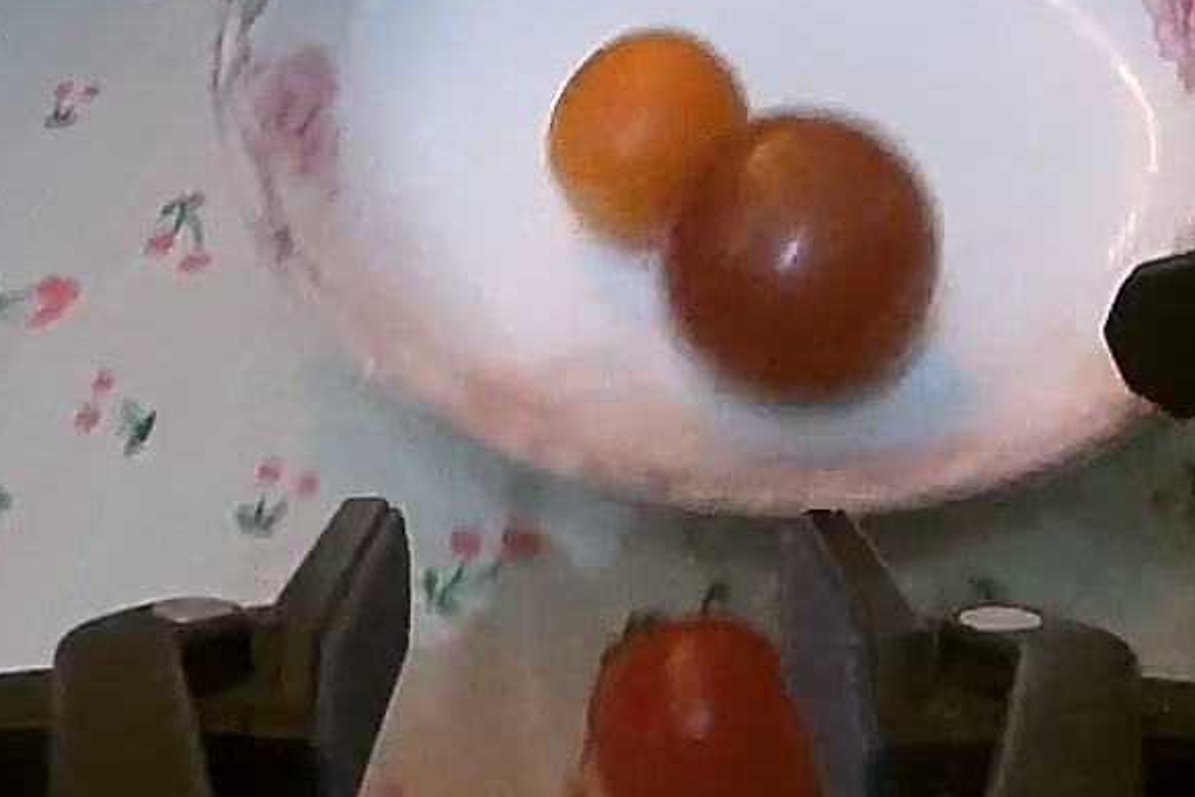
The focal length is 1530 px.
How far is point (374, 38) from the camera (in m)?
0.269
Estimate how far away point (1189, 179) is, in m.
0.242
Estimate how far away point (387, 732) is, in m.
0.201
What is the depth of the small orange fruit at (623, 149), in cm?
24.1
